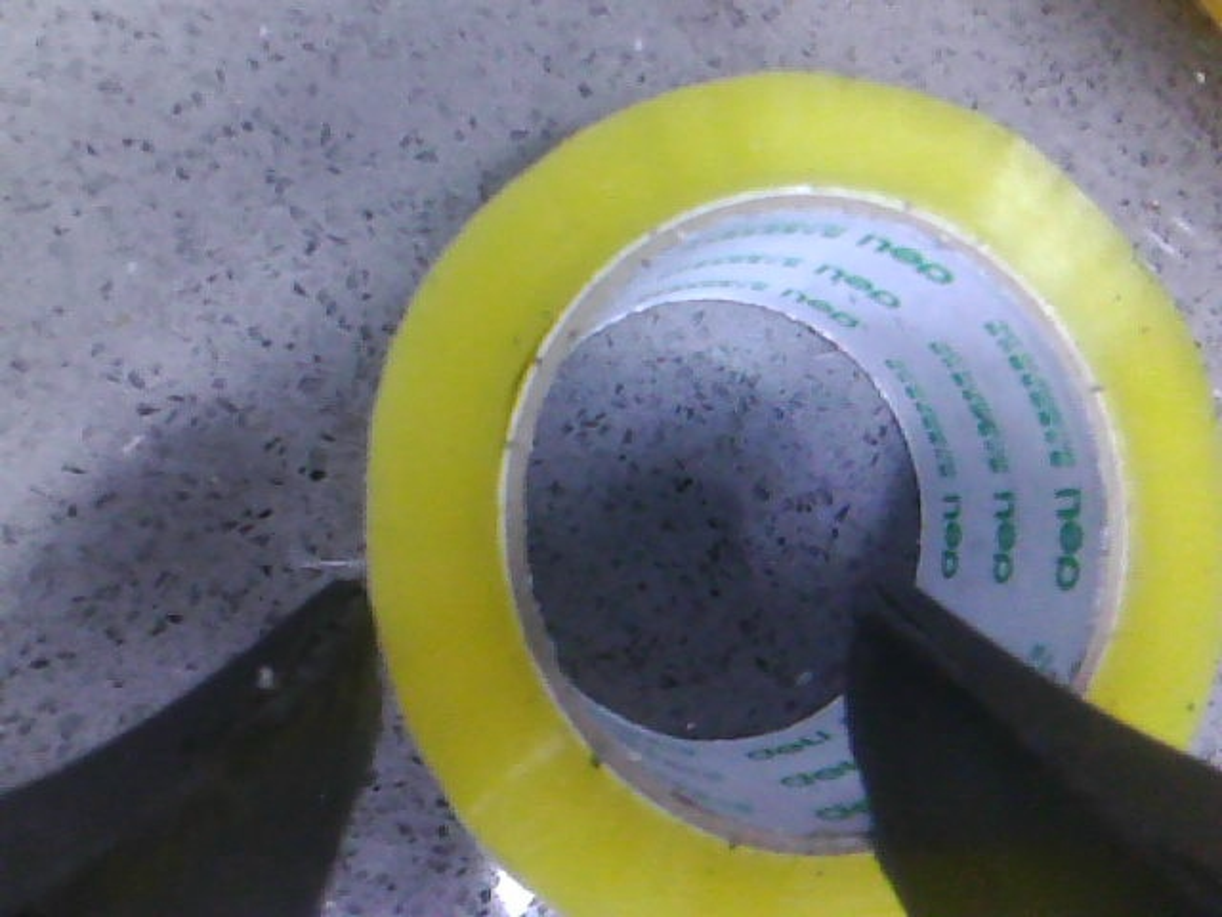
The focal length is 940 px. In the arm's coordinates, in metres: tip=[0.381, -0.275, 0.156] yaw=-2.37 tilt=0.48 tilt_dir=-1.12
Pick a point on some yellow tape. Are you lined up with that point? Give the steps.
Yellow tape: pixel (587, 841)
Spot straight below the gripper: (573, 651)
Gap right in the picture ≈ -0.005 m
Gap up in the picture ≈ -0.012 m
Picture right, in the arm's axes = (cos(yaw), sin(yaw)) = (cos(-2.37), sin(-2.37)) = (-0.717, -0.697)
Picture up, in the arm's axes = (-sin(yaw), cos(yaw)) = (0.697, -0.717)
Move = gap right × picture right + gap up × picture up = -0.005 × (-0.717, -0.697) + (-0.012) × (0.697, -0.717) = (-0.005, 0.012) m
New position = tip + move = (0.381, -0.275) + (-0.005, 0.012) = (0.376, -0.263) m
Distance to move = √((-0.005)² + 0.012²) = 0.013 m
Lined up (within 0.02 m)? 0.013 < 0.02, so yes
